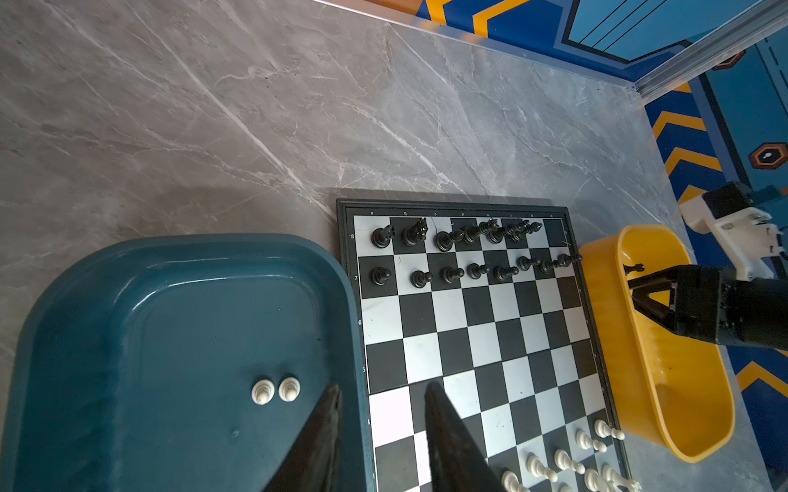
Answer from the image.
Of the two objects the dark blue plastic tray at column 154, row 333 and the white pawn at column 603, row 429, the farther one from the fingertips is the white pawn.
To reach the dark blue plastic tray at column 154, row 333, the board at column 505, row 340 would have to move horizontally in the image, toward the left.
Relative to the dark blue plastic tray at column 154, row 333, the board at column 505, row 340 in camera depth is farther.
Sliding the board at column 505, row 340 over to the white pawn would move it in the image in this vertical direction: down.
